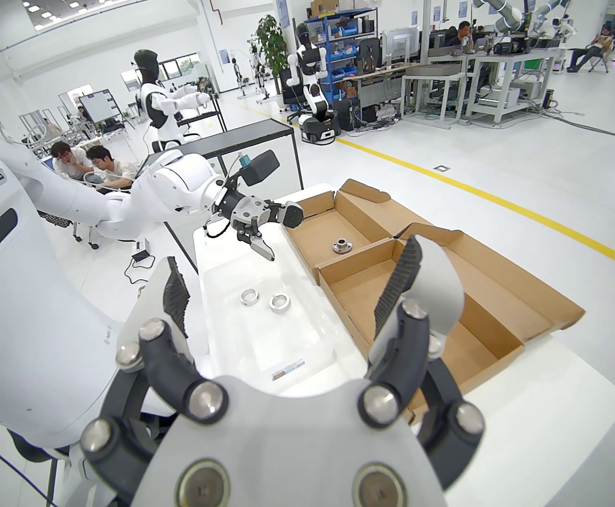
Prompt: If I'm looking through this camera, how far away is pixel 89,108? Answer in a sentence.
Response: The distance from the camera to pixel 89,108 is 13.0 ft.

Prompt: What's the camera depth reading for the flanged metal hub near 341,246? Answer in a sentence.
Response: Measured from the camera, the flanged metal hub near 341,246 is 2.2 ft away.

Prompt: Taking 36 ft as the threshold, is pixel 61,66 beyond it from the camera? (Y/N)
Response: N.

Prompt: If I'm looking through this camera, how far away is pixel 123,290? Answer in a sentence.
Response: The distance from the camera to pixel 123,290 is 5.7 ft.

